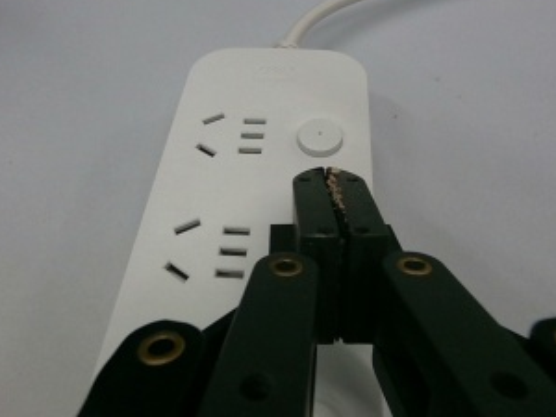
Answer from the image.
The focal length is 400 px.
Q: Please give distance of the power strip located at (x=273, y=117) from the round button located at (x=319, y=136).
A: 18 millimeters
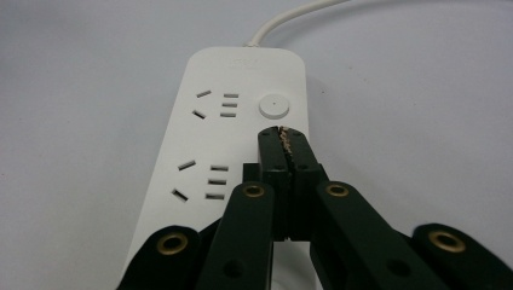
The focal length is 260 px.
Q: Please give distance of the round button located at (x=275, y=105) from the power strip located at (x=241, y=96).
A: 19 millimeters
